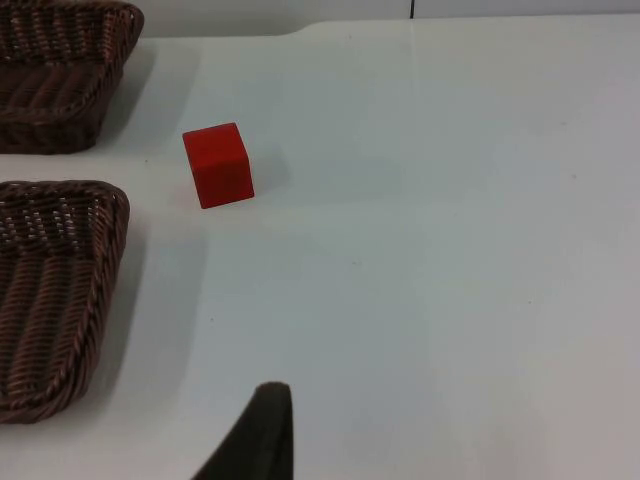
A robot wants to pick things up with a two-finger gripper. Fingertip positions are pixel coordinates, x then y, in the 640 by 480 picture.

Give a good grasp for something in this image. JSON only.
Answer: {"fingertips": [[180, 180], [257, 161]]}

